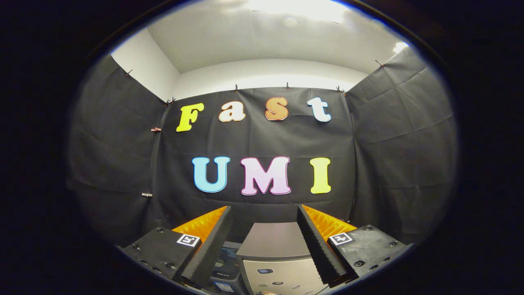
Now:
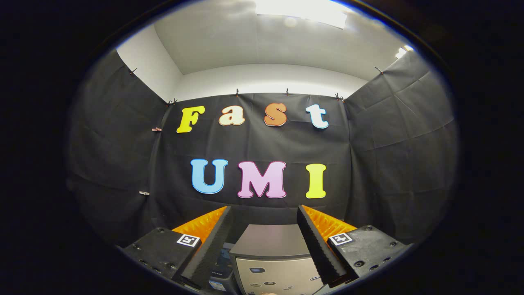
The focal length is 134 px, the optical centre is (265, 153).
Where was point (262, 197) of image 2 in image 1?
[266, 194]
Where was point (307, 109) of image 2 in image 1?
[308, 102]
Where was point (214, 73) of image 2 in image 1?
[212, 70]
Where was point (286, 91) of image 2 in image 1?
[287, 85]
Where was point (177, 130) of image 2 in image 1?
[177, 129]
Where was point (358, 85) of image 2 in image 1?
[359, 78]
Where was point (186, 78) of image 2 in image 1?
[183, 76]
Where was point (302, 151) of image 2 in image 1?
[305, 145]
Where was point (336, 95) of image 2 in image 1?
[337, 88]
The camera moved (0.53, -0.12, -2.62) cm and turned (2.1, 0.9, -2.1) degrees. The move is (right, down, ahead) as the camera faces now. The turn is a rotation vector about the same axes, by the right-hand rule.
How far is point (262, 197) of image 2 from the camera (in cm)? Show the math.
In image 1: (266, 194)
Lens distortion: too large to triangulate
Depth ≈ 90.6 cm
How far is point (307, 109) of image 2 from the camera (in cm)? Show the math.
In image 1: (308, 102)
Lens distortion: too large to triangulate
Depth ≈ 114.0 cm
